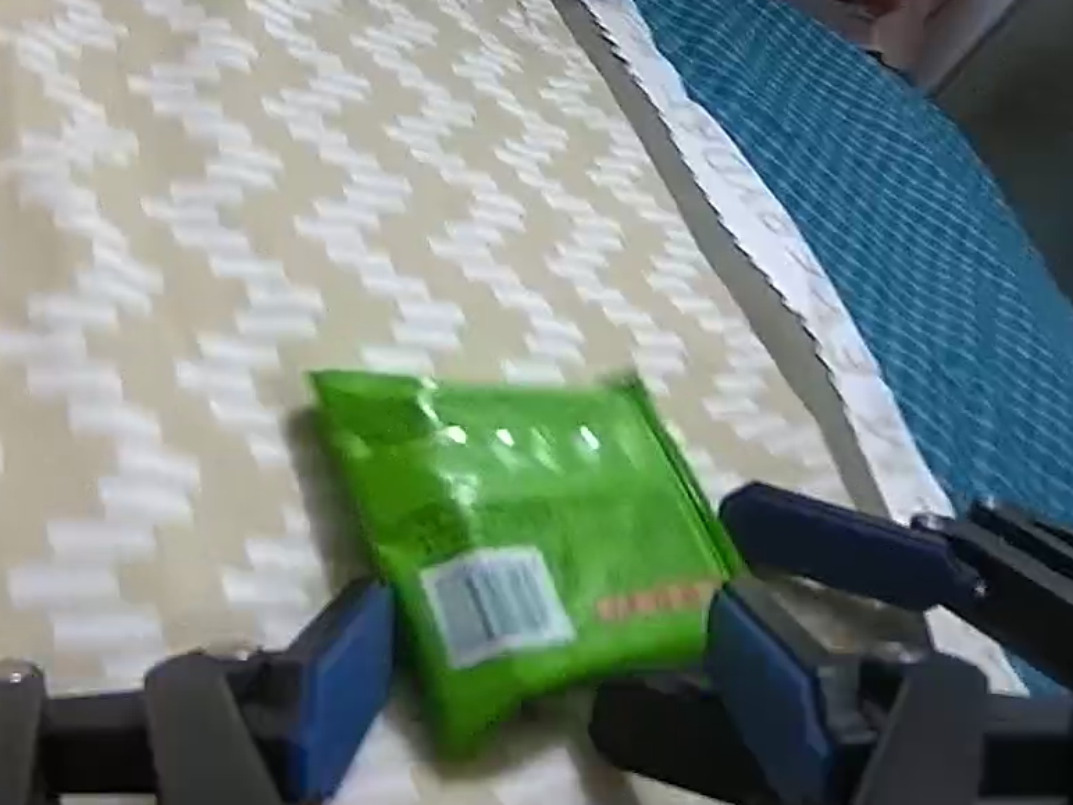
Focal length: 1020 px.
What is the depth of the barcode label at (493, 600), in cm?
16.5
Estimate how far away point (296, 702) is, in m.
0.101
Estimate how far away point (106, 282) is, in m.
0.166
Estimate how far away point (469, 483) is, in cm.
16.5
